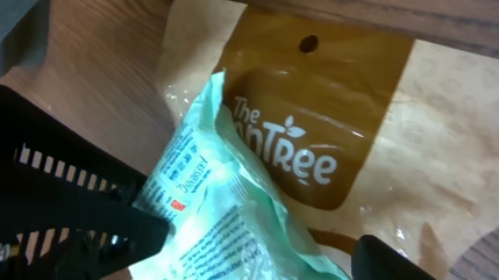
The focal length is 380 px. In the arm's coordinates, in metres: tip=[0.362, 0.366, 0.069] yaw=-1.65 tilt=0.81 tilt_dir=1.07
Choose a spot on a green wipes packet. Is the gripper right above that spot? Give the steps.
Green wipes packet: at (240, 265)
Spot straight below the gripper: (293, 223)
Gap right in the image ≈ -0.017 m
Gap up in the image ≈ -0.017 m
Image right, in the arm's axes = (cos(yaw), sin(yaw)) = (cos(-1.65), sin(-1.65)) = (-0.079, -0.997)
Image up, in the arm's axes = (-sin(yaw), cos(yaw)) = (0.997, -0.079)
Move = gap right × image right + gap up × image up = -0.017 × (-0.079, -0.997) + (-0.017) × (0.997, -0.079) = (-0.016, 0.018) m
New position = tip + move = (0.362, 0.366) + (-0.016, 0.018) = (0.346, 0.384) m
Distance to move = √((-0.016)² + 0.018²) = 0.024 m
Lined up (within 0.02 m)? 0.024 ≥ 0.02, so no
